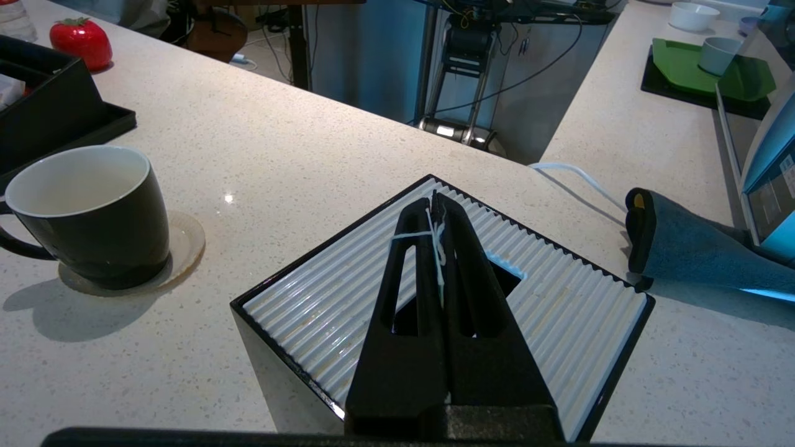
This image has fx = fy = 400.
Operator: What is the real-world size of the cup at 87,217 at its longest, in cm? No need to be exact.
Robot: about 12 centimetres
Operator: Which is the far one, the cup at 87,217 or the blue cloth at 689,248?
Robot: the blue cloth
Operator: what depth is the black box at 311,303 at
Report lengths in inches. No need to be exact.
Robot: about 6 inches
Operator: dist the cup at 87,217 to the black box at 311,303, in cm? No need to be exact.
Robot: about 21 centimetres
